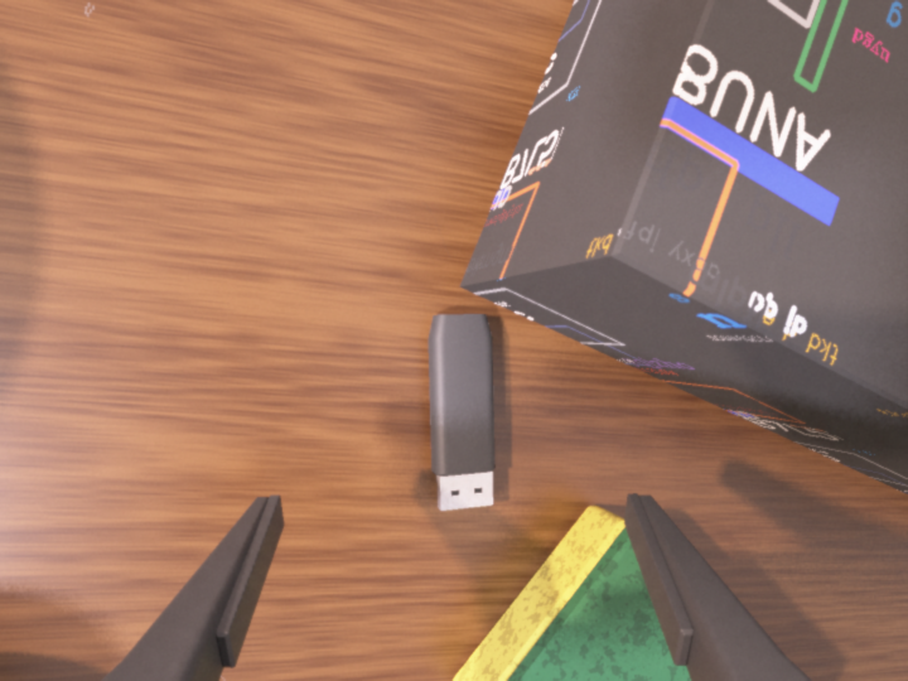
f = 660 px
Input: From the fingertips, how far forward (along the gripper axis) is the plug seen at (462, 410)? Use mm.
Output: Close to 43 millimeters.
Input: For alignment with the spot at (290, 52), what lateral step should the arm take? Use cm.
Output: Roughly 3.9 centimeters left.
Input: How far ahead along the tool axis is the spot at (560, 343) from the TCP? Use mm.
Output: 65 millimeters from the fingertips.
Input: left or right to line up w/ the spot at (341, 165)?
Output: From what I can see, left.
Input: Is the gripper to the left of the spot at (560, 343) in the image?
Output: yes
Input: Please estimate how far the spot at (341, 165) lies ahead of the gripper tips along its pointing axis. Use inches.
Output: That'd be 2.6 inches.
